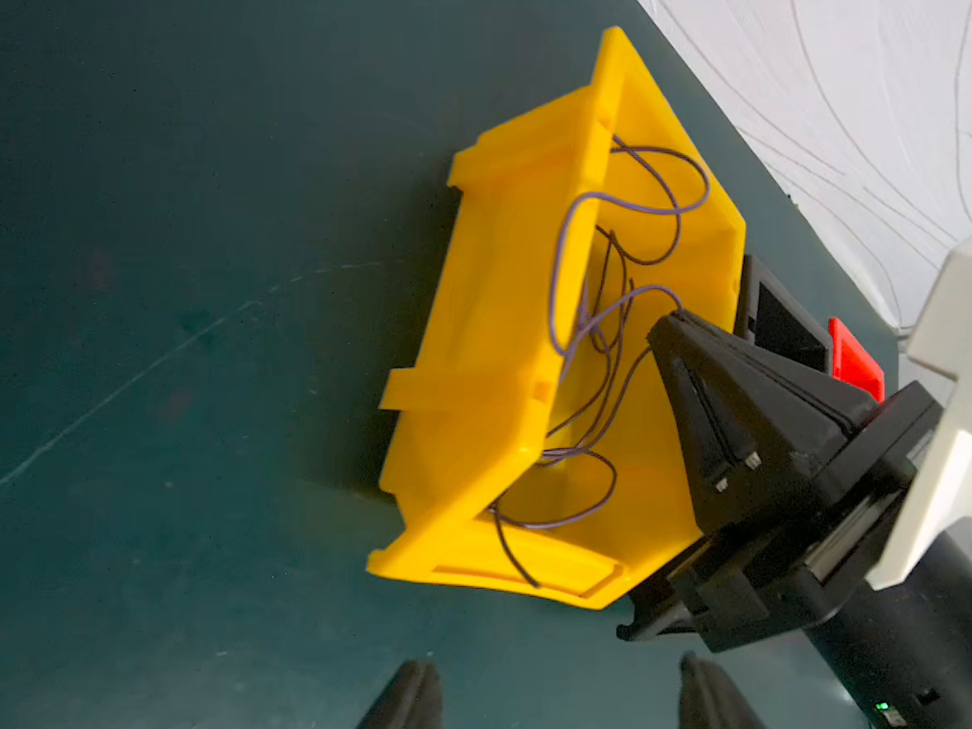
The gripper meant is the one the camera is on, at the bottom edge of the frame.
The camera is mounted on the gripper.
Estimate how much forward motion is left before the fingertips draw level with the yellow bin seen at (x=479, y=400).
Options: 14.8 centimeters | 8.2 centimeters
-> 8.2 centimeters
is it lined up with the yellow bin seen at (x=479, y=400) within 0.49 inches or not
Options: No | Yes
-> No
